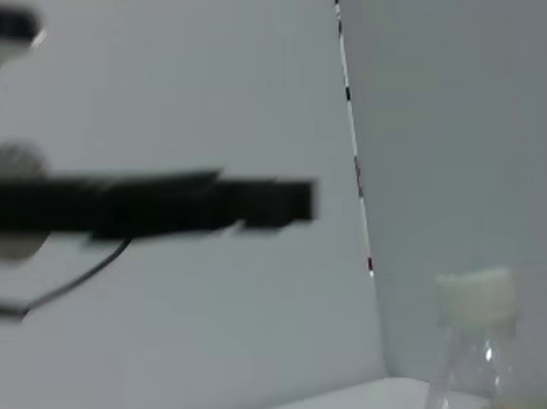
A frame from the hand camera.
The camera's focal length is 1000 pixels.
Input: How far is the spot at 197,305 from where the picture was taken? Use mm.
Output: Looks like 977 mm.
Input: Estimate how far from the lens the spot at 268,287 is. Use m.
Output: About 1.010 m.
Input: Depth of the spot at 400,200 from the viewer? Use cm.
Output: The camera is 100.6 cm from the spot at 400,200.
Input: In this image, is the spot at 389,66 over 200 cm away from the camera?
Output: no
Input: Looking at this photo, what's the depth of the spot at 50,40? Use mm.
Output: 913 mm or so.
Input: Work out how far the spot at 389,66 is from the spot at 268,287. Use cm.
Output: Approximately 25.3 cm.
